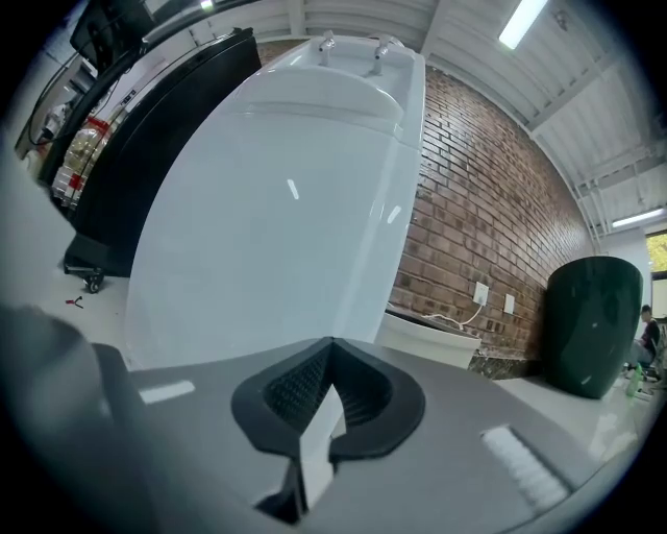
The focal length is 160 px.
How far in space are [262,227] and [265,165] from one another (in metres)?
0.062

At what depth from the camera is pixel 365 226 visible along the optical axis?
12.6 centimetres

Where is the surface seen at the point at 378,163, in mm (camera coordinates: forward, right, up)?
(129, 42, 91)

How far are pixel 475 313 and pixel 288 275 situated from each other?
77.3 cm

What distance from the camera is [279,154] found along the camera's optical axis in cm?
12.8

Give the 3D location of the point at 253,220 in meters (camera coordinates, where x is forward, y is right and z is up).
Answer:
(0.126, -0.069, 0.036)

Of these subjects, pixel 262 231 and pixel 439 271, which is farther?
pixel 439 271

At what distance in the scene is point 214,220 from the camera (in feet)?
0.414

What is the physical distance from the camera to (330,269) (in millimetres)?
124

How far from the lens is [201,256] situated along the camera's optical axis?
12.5cm

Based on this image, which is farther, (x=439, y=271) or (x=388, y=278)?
(x=439, y=271)

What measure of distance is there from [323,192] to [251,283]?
0.098 m

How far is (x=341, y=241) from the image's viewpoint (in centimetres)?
12.5

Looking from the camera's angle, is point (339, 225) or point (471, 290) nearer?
point (339, 225)

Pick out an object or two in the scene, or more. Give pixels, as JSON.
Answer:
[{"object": "rough red brick wall", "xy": [480, 209]}]

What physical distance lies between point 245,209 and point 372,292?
0.432 feet

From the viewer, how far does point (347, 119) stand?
0.124 metres

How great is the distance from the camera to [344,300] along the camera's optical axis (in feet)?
0.403
